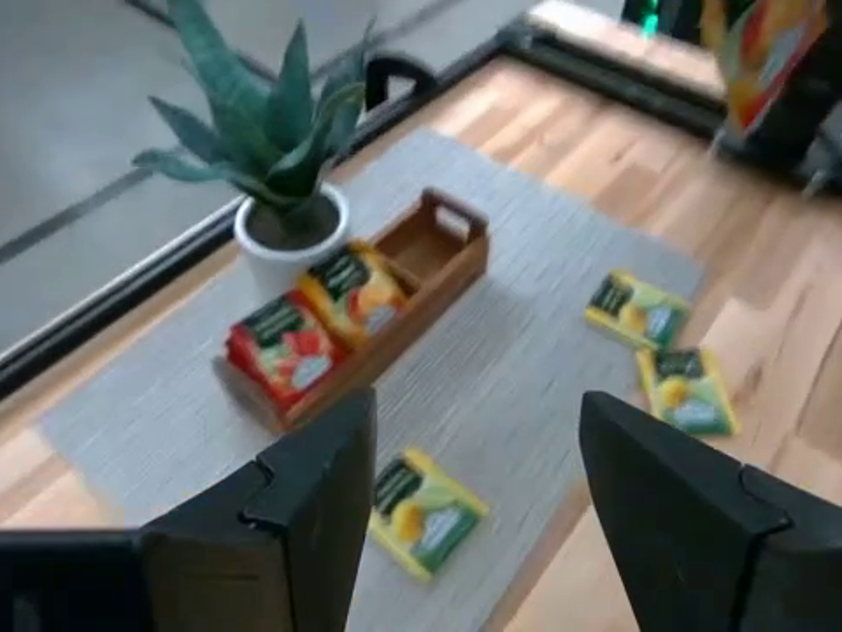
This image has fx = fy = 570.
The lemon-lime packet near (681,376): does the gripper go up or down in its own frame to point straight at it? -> down
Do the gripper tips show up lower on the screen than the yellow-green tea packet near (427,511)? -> no
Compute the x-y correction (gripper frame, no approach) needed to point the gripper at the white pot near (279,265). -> 13.7 centimeters to the left; 5.8 centimeters down
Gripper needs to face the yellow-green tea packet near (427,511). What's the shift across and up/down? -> 1.8 centimeters to the left; 20.7 centimeters down
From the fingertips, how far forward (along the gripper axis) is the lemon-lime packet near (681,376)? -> 32.7 centimeters
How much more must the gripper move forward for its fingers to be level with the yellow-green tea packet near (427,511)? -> 23.4 centimeters
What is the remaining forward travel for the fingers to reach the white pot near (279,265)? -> 34.5 centimeters
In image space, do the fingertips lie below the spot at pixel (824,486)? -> no
